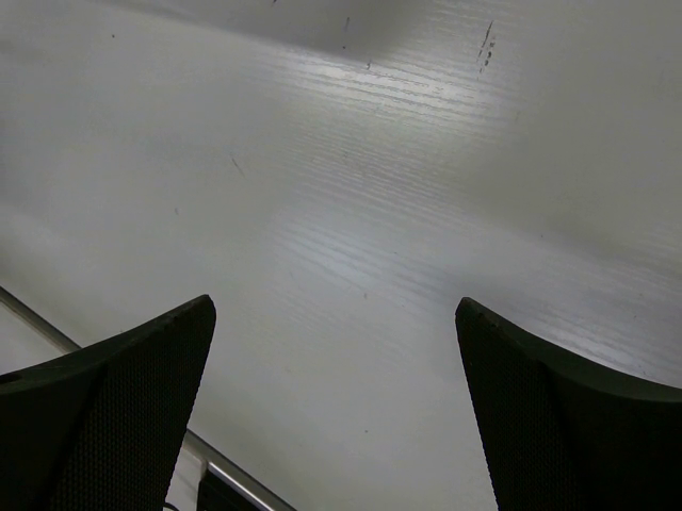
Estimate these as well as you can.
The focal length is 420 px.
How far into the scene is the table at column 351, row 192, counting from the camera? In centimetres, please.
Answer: 23.1 cm
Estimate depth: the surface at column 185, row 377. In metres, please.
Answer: 0.123 m
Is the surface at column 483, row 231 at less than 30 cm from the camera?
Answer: yes
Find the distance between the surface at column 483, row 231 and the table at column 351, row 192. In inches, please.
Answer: 2.9 in
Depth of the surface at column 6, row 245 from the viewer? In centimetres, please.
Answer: 45.9 cm
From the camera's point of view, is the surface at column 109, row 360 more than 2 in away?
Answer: yes
